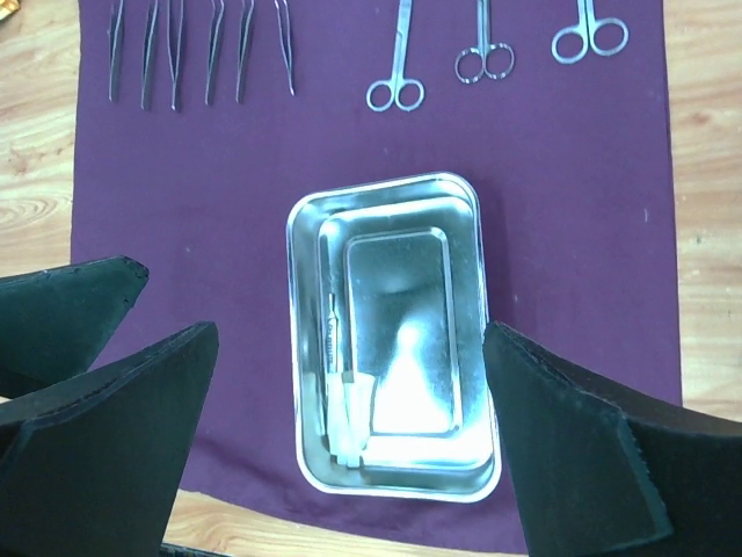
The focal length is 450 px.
Tell me the distance from the viewpoint to the cloth at (189, 192). In metres, please. Tell me briefly.
About 0.472 metres from the camera.
Could you tell me how far to the left or right the cloth at (189, 192) is from the fingers, in metres? Tell me briefly.
Looks like 0.181 metres left.
In this image, how far are the gripper's fingertips from the scissors at (588, 26), in metres? Tell me briefly.
Something like 0.343 metres.
Tool tip moves 0.16 metres along its heading. Still short of the thin metal instrument at (485, 46) afterwards?
yes
how far sideways is the thin metal instrument at (485, 46) from the tool tip
In metres, please. Tell me briefly.
Around 0.105 metres right.
